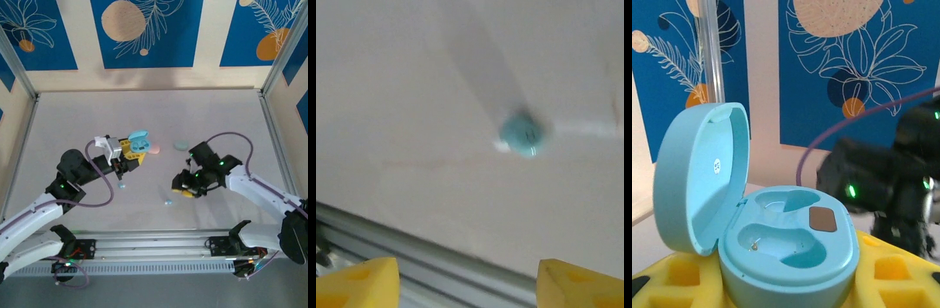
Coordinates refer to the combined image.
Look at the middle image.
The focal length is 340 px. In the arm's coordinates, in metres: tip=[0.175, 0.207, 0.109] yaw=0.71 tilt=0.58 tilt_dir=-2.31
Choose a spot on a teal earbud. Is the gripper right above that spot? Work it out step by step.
Teal earbud: pixel (521, 133)
Where the gripper would land: (574, 141)
Error right in the image ≈ -0.023 m
Error up in the image ≈ 0.000 m
Image right, in the arm's axes = (cos(yaw), sin(yaw)) = (cos(0.71), sin(0.71)) = (0.758, 0.652)
Image up, in the arm's axes = (-sin(yaw), cos(yaw)) = (-0.652, 0.758)
Move = error right * image right + error up * image up = -0.023 * (0.758, 0.652) + 0.000 * (-0.652, 0.758) = (-0.017, -0.015) m
Target = tip + move = (0.175, 0.207) + (-0.017, -0.015) = (0.158, 0.192) m
Distance to move = sqrt((-0.017)^2 + (-0.015)^2) = 0.023 m
Lined up (within 0.02 m)? 0.023 >= 0.02, so no
